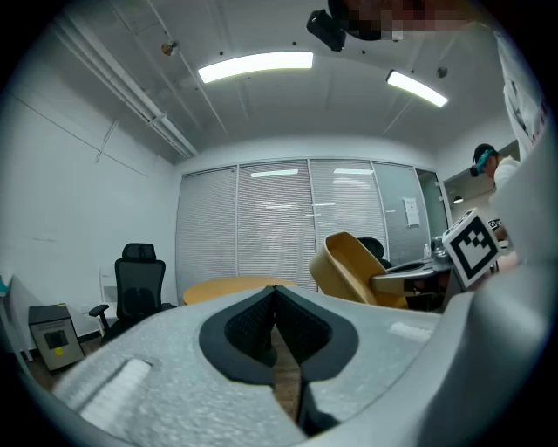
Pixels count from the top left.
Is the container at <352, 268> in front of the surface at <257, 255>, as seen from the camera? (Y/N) Y
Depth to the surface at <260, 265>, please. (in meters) approx. 1.701 meters
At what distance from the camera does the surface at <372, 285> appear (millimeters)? approx. 180 millimeters
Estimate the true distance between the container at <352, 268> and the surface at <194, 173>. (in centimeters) approx. 258.1 centimeters
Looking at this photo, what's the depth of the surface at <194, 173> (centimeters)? approx. 200.4 centimeters
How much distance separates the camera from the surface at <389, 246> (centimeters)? approx. 163.8 centimeters
